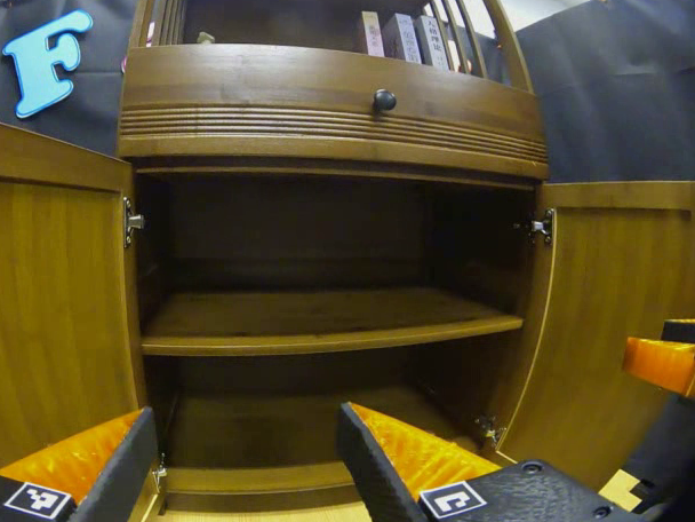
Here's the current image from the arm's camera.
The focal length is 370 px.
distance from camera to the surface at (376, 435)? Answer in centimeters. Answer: Looks like 11.7 centimeters.
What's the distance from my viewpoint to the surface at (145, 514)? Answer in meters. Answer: Roughly 0.338 meters.
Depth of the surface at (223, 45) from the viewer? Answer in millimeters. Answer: Depth: 307 millimeters.
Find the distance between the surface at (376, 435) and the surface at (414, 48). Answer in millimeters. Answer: approx 717 millimeters
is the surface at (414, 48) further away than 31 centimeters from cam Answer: yes
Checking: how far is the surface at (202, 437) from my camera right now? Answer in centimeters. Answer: Estimated at 53.4 centimeters.
